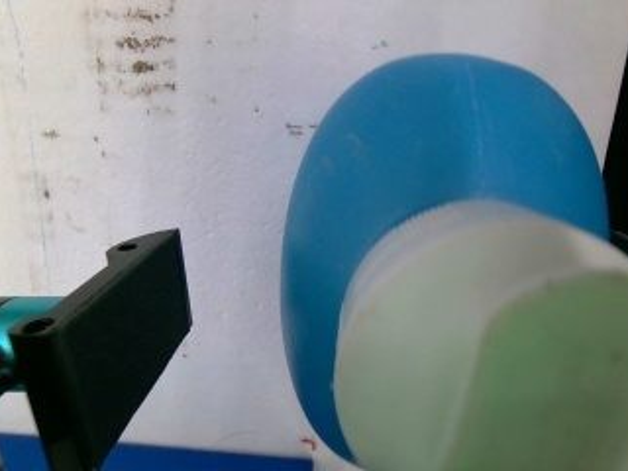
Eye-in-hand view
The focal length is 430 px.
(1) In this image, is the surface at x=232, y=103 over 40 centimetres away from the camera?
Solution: No
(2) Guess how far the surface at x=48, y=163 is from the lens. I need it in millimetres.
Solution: Close to 235 millimetres.
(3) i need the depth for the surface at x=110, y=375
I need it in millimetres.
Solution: 72 millimetres from the camera.
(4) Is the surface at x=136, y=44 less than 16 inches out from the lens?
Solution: Yes
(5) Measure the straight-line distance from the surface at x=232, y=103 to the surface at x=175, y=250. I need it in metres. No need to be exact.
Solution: Straight line: 0.14 metres.
